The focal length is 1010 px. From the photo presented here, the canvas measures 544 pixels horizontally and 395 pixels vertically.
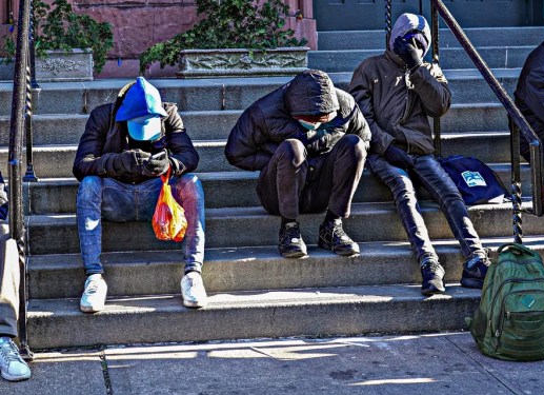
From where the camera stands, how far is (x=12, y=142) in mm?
5296

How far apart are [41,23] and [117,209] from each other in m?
3.38

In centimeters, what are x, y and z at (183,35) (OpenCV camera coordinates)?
(-78, -143, 886)

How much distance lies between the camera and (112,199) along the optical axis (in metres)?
5.83

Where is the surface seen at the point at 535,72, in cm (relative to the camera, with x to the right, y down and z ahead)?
(171, -82, 673)

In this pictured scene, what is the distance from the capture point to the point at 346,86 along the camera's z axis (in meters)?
7.87

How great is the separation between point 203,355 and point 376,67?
2448 millimetres

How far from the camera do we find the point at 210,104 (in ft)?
25.5

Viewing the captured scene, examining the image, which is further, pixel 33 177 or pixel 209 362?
pixel 33 177

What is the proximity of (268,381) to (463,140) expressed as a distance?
9.97ft

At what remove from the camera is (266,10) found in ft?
29.2

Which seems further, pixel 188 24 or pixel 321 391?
pixel 188 24

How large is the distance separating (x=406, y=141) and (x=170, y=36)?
359 cm

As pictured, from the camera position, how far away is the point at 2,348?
496 centimetres

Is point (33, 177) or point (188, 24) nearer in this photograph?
point (33, 177)

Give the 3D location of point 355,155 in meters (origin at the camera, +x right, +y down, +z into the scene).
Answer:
(0.49, -0.25, 6.03)

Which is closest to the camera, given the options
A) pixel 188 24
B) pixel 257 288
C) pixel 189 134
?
pixel 257 288

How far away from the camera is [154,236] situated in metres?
6.10

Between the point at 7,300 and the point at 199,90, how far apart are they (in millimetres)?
3044

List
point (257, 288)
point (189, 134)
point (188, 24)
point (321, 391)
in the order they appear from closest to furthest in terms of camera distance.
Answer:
point (321, 391), point (257, 288), point (189, 134), point (188, 24)

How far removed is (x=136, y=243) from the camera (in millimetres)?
6084

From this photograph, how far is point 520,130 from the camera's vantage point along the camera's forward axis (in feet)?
20.2

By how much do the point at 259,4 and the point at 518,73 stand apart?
231cm
